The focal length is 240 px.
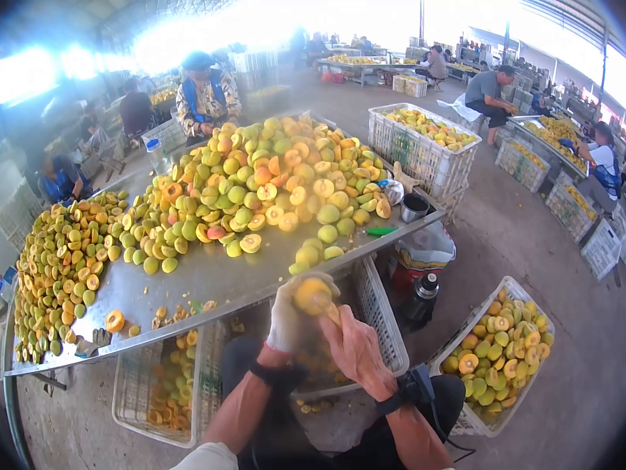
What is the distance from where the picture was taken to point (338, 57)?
4604mm

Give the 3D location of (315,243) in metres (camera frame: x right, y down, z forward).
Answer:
(0.008, 0.023, 0.701)

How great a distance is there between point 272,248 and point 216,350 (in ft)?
1.50

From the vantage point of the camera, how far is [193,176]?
0.78 metres

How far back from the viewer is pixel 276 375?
35.5 cm

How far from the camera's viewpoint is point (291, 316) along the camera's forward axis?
36.2cm

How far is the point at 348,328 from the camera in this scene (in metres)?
0.35

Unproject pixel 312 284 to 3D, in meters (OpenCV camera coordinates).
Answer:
(-0.001, 0.078, 0.378)

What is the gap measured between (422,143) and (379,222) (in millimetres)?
510

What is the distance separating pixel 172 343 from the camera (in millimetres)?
846

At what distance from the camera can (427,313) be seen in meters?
0.81

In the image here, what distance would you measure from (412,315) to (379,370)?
588mm

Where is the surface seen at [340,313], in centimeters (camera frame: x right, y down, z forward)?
(4.5, 12.5, 36.8)

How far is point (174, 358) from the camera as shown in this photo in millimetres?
784

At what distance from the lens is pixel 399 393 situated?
0.30 m
